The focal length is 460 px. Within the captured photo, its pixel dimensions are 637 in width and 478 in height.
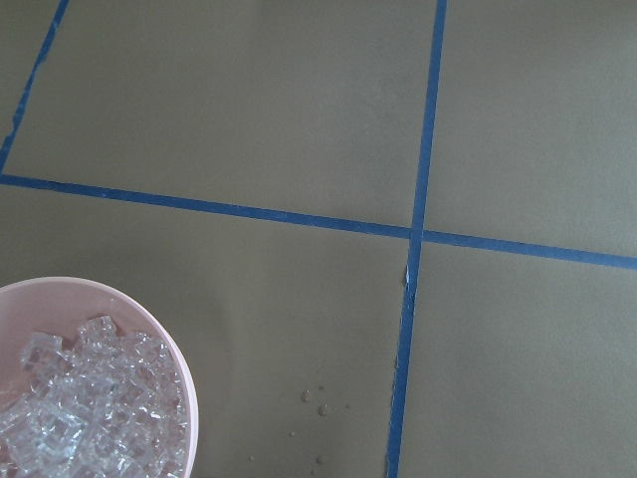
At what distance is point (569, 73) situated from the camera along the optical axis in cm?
44.3

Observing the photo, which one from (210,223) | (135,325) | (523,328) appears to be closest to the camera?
(135,325)

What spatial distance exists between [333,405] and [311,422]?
0.022 meters

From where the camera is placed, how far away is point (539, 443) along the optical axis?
1.159 ft

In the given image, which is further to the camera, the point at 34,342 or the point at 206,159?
the point at 206,159

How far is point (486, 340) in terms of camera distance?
1.237ft

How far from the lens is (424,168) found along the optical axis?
0.422 m

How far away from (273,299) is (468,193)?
19.7 centimetres

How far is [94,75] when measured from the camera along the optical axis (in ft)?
1.541

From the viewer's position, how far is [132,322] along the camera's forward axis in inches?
13.83

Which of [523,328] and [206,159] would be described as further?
[206,159]

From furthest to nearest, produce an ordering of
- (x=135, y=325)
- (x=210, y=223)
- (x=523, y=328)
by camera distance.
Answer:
1. (x=210, y=223)
2. (x=523, y=328)
3. (x=135, y=325)

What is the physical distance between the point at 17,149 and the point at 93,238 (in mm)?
128

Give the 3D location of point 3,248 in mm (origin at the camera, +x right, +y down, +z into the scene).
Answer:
(-290, 10, 420)

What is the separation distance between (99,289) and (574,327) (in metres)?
0.365

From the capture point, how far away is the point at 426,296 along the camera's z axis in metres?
0.389

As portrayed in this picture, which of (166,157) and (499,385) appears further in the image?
(166,157)

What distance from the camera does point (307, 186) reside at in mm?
423

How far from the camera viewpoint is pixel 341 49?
46.3 cm

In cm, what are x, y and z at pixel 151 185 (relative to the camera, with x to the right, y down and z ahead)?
(-15.7, -4.8, 43.1)

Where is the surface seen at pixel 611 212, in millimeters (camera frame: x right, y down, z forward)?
(256, -22, 402)

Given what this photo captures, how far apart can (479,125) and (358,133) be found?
0.113 metres

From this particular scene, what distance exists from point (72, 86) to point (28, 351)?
267 mm
